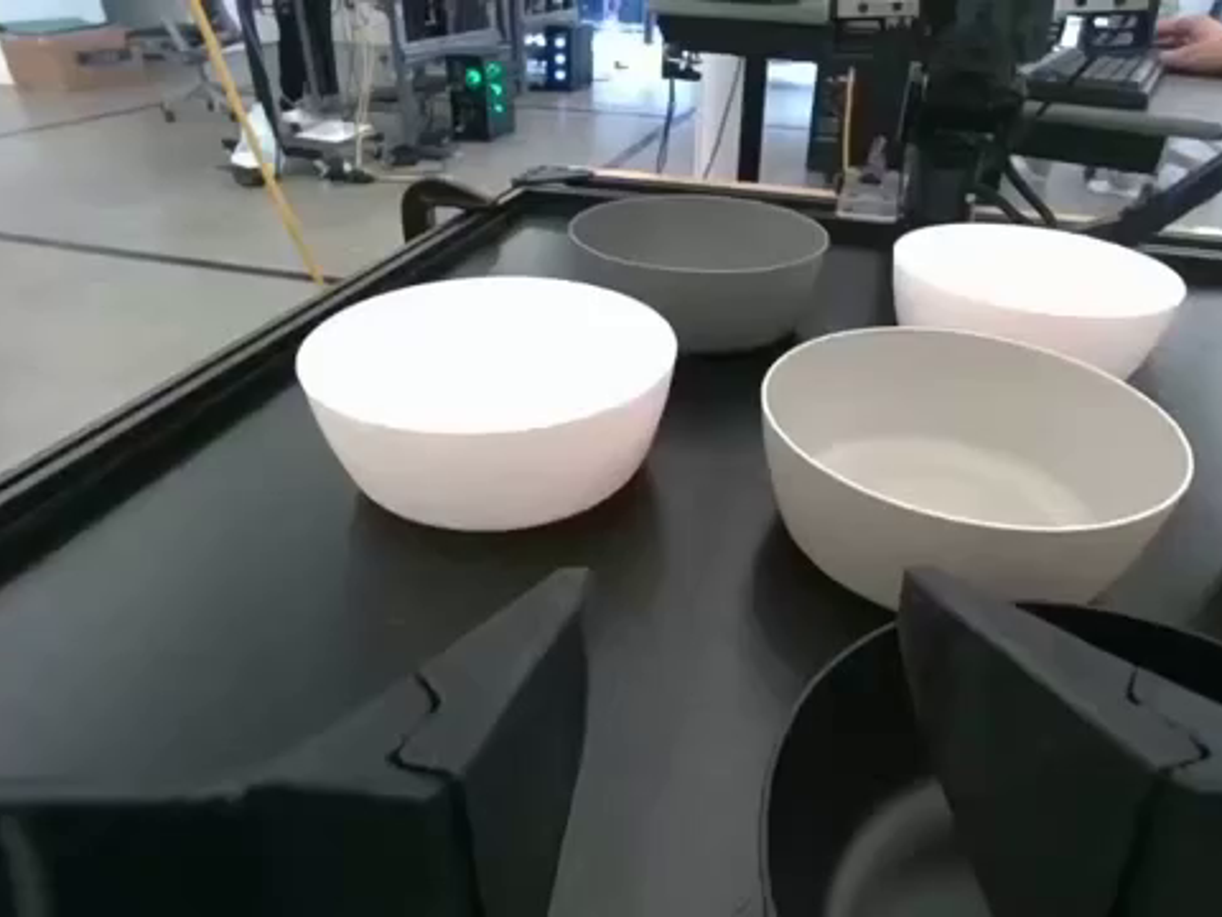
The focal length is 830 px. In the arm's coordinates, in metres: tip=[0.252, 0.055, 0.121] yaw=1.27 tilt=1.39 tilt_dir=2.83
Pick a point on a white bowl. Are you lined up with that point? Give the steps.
White bowl: pixel (484, 383)
Going straight down, the gripper lands: below the picture
Offset right in the picture ≈ -0.104 m
Offset up in the picture ≈ 0.299 m
Picture right, in the arm's axes = (cos(yaw), sin(yaw)) = (cos(1.27), sin(1.27)) = (0.296, 0.955)
Picture up, in the arm's axes = (-sin(yaw), cos(yaw)) = (-0.955, 0.296)
Move = offset right × picture right + offset up × picture up = -0.104 × (0.296, 0.955) + 0.299 × (-0.955, 0.296) = (-0.316, -0.011) m
Target = tip + move = (0.252, 0.055) + (-0.316, -0.011) = (-0.064, 0.044) m
Distance to move = √((-0.316)² + (-0.011)²) = 0.316 m
Lined up (within 0.02 m)? 0.316 ≥ 0.02, so no
